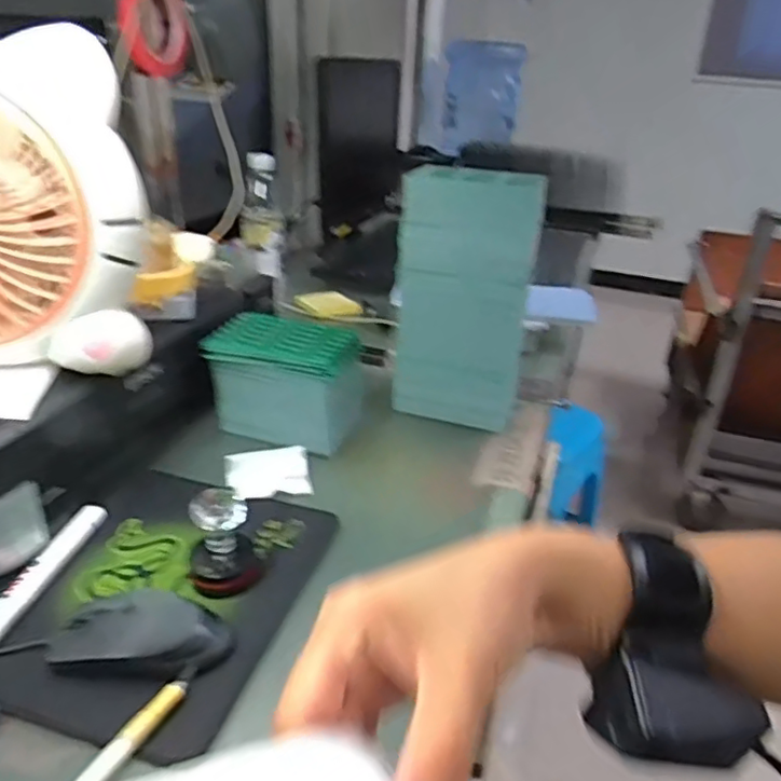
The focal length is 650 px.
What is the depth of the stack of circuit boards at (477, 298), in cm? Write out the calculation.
Edge pixels: (474, 168), (446, 423)
True span ≈ 28.4 cm
Span in the image = sqrt((474 - 446)^2 + (423 - 168)^2) = 257 px
Depth = focal length * true span / span in the image = 650 * 28.4 / 257 = 71.8 cm
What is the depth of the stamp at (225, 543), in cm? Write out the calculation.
Edge pixels: (223, 488), (223, 597)
True span ≈ 8.5 cm
Span in the image = 597 - 488 = 109 px
Depth = focal length * true span / span in the image = 650 * 8.5 / 109 = 50.7 cm
